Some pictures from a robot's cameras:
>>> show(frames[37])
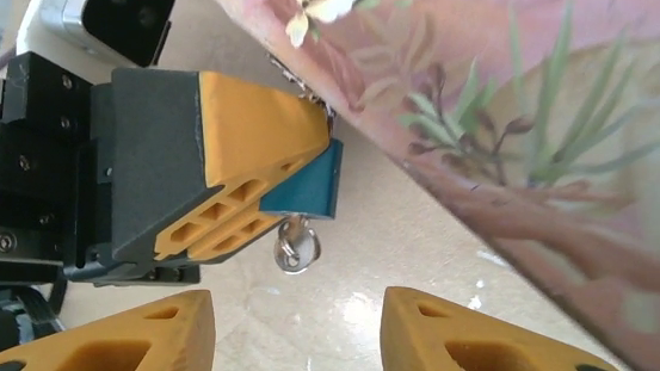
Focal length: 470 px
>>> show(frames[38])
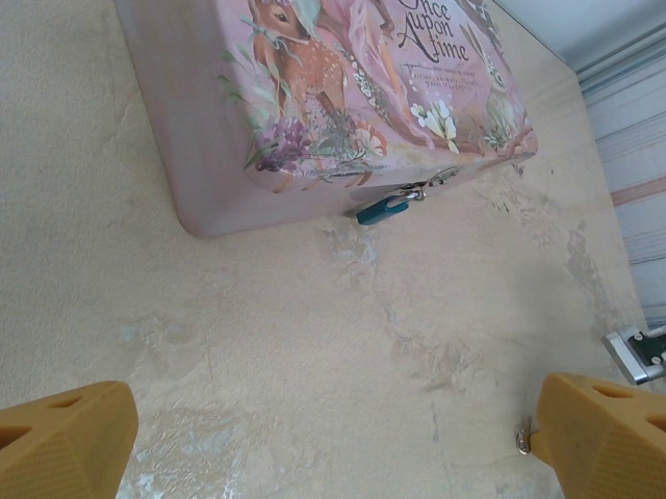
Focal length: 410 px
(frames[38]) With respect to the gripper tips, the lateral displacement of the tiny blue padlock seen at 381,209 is 30 mm to the right.
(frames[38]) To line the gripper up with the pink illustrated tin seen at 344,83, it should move 5 mm to the right and 59 mm up.
